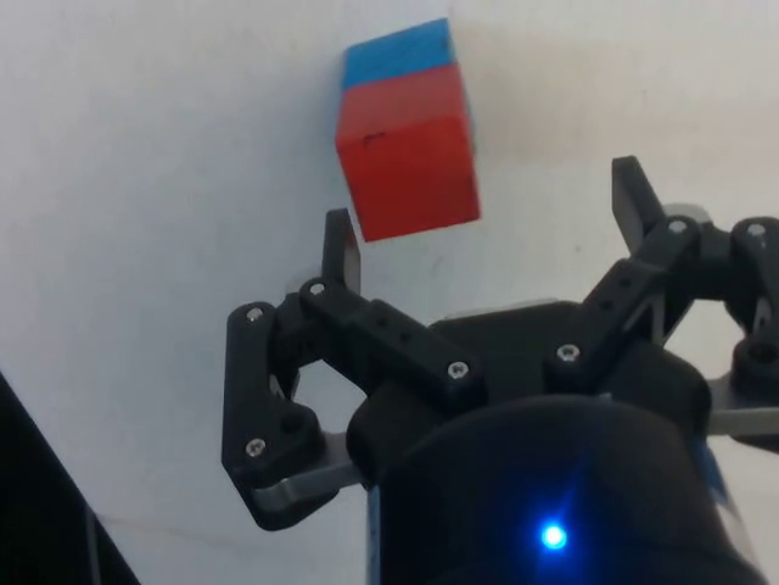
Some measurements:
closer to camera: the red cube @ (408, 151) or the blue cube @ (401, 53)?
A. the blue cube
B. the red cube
B. the red cube
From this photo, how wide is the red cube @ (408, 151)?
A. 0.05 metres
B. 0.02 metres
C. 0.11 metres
A. 0.05 metres
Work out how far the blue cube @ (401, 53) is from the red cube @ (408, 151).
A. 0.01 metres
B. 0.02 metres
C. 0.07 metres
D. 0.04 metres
C. 0.07 metres
